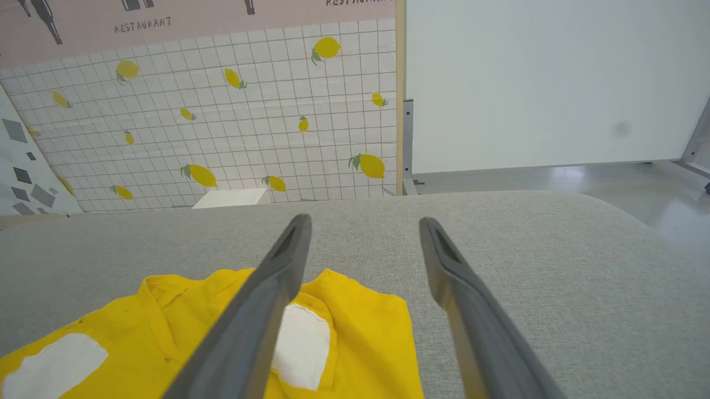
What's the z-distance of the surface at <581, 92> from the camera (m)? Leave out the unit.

0.928

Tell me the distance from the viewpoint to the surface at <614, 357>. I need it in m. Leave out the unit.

0.188

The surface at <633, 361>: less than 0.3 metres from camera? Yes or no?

yes

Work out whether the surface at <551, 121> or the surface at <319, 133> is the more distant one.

surface at <551, 121>

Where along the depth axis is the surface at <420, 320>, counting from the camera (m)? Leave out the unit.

0.224

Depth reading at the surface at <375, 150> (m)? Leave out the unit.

0.869

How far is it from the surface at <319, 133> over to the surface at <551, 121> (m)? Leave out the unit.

0.843

